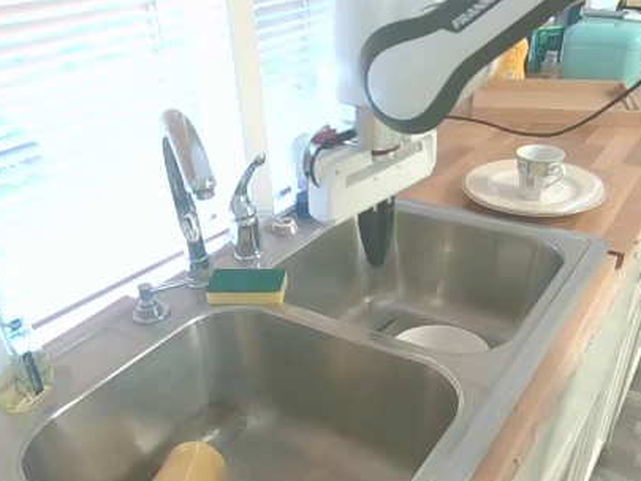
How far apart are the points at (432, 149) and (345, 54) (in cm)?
18.9
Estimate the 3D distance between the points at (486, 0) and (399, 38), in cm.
7.9
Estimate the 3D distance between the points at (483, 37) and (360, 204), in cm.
26.2
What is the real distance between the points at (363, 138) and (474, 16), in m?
0.212
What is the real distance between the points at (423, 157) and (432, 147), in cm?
1.8
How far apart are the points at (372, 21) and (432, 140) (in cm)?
19.3
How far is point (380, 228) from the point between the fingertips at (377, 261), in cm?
5.6
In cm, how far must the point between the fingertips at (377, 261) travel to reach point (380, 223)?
6.3
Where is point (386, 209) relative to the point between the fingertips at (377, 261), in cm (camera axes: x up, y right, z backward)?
6.2, 1.1, 4.5
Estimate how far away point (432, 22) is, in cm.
52.4
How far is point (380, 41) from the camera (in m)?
0.550
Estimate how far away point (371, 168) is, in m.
0.729
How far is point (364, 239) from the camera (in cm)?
80.9
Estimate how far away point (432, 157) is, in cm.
80.4
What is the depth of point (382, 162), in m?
0.740
